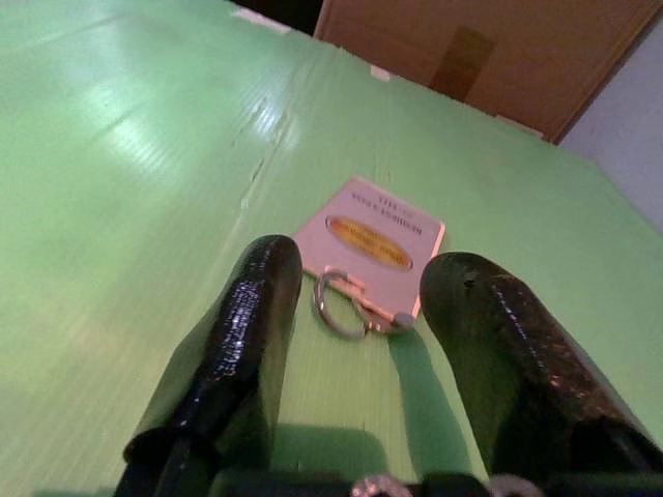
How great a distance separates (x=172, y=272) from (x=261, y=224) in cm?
4.5

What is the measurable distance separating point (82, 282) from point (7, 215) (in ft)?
0.11

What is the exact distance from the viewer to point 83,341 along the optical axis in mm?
104

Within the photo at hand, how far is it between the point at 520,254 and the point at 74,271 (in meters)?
0.22

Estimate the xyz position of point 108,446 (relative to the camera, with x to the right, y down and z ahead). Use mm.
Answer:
(-48, 44, 89)

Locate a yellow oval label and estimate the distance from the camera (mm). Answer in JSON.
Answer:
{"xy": [376, 237], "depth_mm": 184}

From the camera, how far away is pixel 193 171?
176 millimetres

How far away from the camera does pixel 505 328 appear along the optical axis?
0.07m

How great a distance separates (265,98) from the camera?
0.887 ft

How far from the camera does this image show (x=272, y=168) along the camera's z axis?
0.670ft

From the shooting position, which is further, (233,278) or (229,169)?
(229,169)

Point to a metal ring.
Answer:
(340,305)

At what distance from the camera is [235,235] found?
0.510 feet

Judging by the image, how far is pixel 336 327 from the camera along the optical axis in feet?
0.44

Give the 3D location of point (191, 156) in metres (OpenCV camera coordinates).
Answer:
(-0.062, -0.037, 0.184)

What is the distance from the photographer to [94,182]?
14.8cm

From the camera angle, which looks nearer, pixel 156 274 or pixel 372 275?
pixel 156 274

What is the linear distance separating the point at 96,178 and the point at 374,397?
0.12 m

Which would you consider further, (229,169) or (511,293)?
(229,169)
